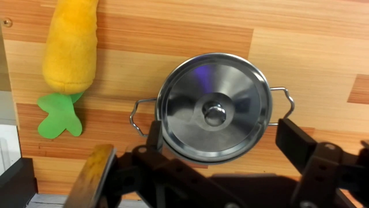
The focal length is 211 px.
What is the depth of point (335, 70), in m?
0.22
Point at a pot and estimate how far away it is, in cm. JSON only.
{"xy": [165, 111], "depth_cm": 18.5}
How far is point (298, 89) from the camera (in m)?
0.22
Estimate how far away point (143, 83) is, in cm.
21.4
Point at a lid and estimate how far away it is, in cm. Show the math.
Pixel: (213, 138)
Edges: (200, 55), (228, 161)
Size in the image = √((228 - 200)² + (161 - 55)²) = 110 px
True size ≈ 10.2 cm
Distance = focal length · true size / size in the image = 211 · 10.2 / 110 = 19.6 cm
